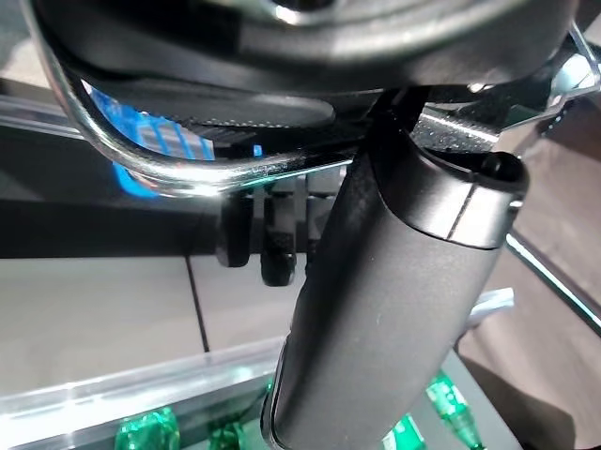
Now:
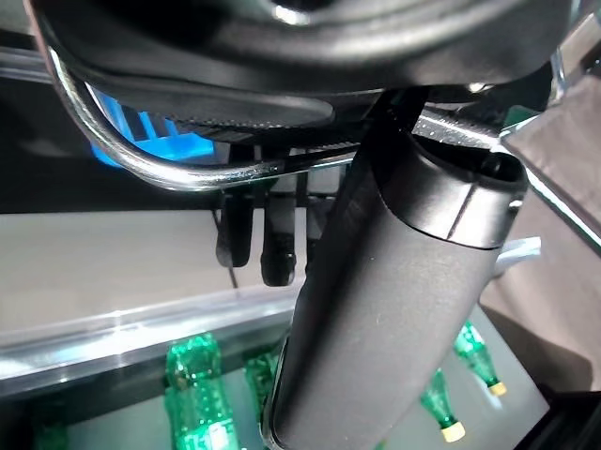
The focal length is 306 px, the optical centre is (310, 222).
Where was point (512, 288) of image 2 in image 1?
[489, 338]
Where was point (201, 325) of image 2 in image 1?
[160, 398]
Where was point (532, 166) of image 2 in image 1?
hidden
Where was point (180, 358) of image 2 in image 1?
[132, 438]
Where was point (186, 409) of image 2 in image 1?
out of view
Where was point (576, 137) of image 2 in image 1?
[537, 192]
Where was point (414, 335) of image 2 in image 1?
moved
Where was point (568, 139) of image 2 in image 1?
[531, 194]
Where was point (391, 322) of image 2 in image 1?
moved
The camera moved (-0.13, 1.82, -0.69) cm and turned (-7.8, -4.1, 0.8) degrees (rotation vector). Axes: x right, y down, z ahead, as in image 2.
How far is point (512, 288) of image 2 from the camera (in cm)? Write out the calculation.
Same point in image 1: (489, 338)
Lens distortion: small
Corrected for the turn = (489, 338) rotated by (7.8, 4.1, -0.8) degrees = (513, 294)
Shift in y = 294 - 288 = 6 px, too small to triangulate
Depth by eye ≈ 104.2 cm
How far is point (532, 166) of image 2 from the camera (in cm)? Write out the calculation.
Same point in image 1: hidden, so can't triangulate
Depth by eye ≈ 92.2 cm
